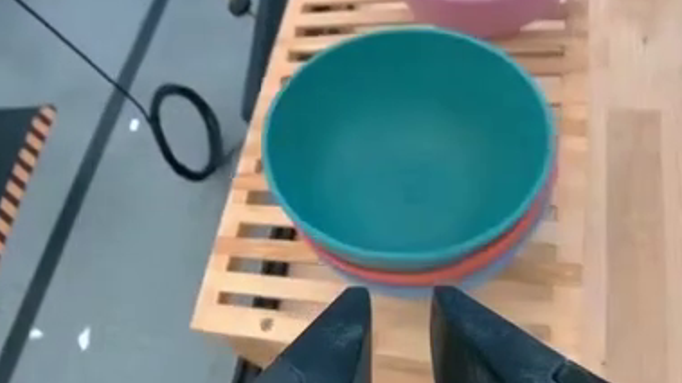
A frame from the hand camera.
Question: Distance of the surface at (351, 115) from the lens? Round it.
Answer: 0.4 m

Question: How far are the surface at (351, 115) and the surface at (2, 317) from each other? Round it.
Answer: 1.8 m

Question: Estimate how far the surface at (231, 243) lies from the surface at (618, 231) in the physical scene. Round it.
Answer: 0.3 m

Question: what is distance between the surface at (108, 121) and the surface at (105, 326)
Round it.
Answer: 0.7 m

